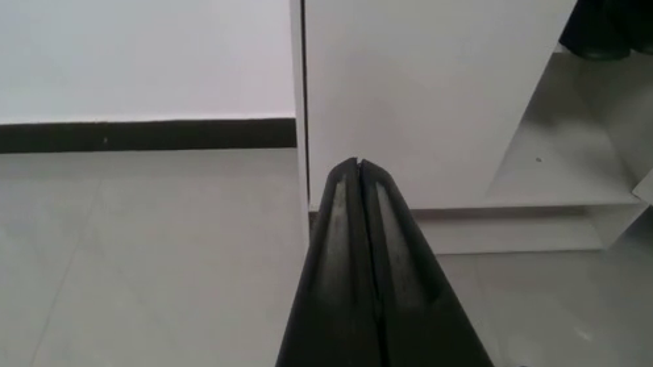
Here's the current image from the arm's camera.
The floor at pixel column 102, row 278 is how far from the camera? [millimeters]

590 mm

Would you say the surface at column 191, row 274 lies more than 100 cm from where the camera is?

No

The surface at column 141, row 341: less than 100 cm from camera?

Yes

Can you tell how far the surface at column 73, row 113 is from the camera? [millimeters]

675 mm

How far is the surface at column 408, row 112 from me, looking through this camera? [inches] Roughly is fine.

16 in

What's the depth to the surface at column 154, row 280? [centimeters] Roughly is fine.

59 cm

